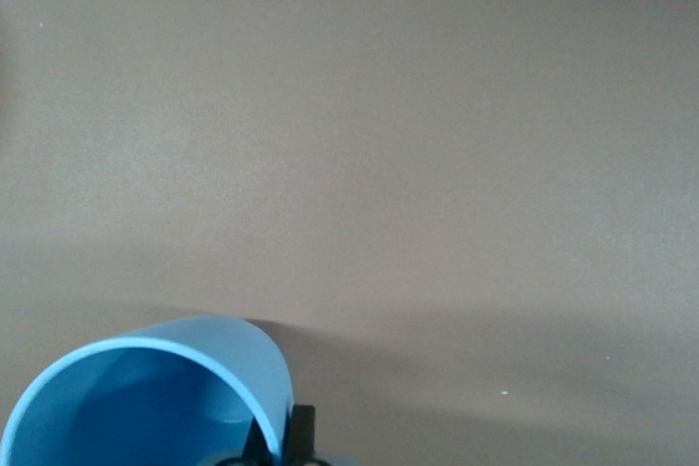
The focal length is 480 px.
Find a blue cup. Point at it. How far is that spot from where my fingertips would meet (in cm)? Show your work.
Where the fingertips would meet: pixel (288, 435), depth ~ 16.4 cm
Blue cup: pixel (165, 395), depth ~ 20.6 cm
Ahead = object depth - fingertip depth = 20.6 - 16.4 = 4.2 cm
Right of the fingertips ~ -5.5 cm
Down from the fingertips ~ -0.2 cm
Total distance = sqrt(ahead**2 + right**2 + down**2) = sqrt(4.2**2 + (-5.5)**2 + (-0.2)**2) = 6.9 cm
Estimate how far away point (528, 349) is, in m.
0.223
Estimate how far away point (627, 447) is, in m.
0.222
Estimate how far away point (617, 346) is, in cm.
22.0
